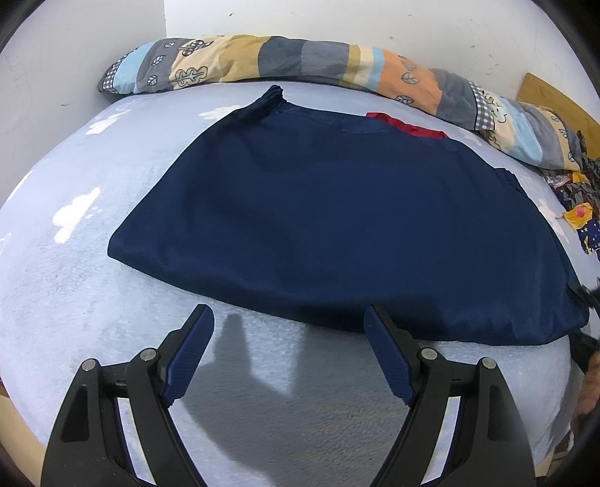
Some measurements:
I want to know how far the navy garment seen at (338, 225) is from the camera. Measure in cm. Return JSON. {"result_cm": 16.9}
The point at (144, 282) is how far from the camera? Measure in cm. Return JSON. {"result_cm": 14.7}
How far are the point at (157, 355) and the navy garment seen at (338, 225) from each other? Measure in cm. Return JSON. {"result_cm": 14.3}
